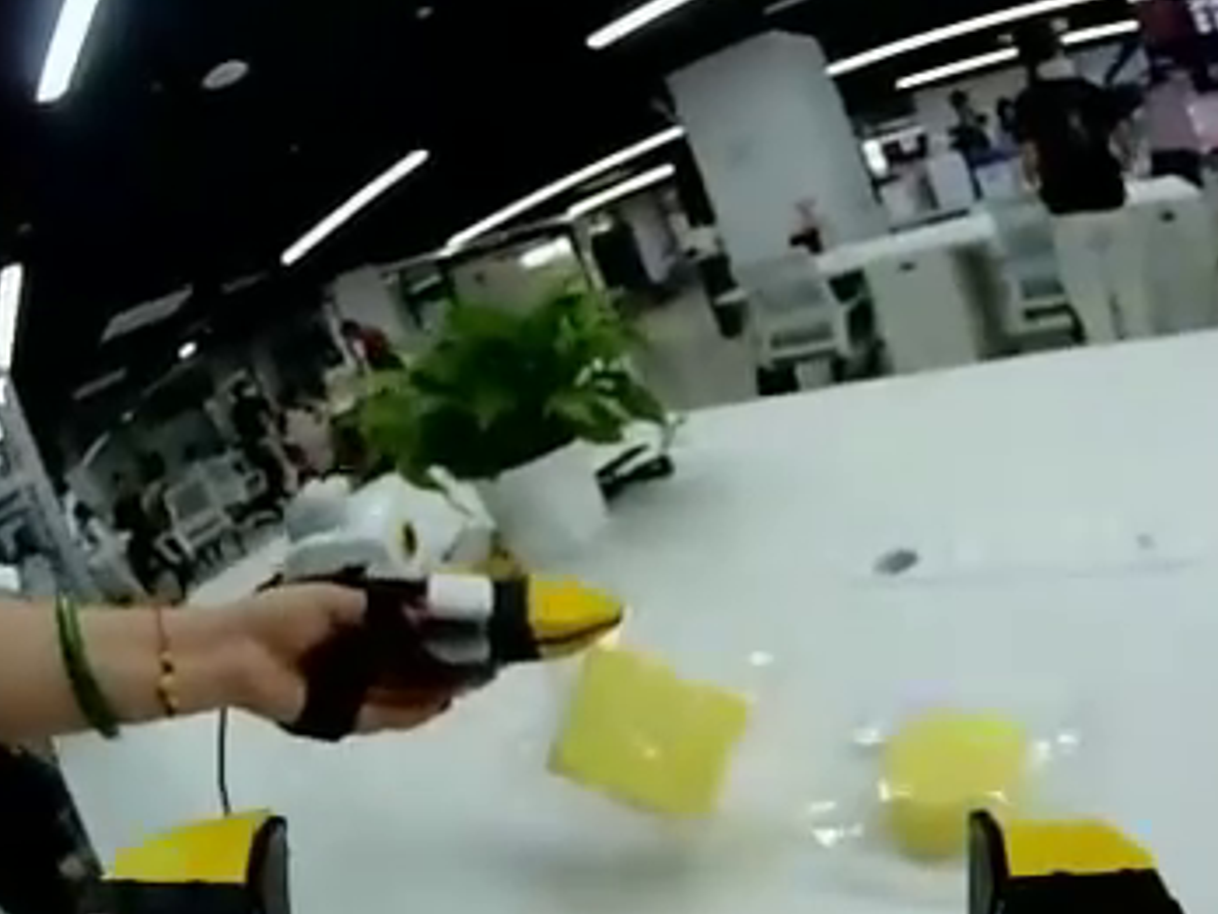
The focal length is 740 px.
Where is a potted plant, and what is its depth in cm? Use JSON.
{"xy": [498, 404], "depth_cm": 76.1}
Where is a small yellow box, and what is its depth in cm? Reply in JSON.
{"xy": [645, 737], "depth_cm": 36.5}
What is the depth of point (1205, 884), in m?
0.21
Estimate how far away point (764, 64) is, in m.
5.14
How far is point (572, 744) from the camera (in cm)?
35.8
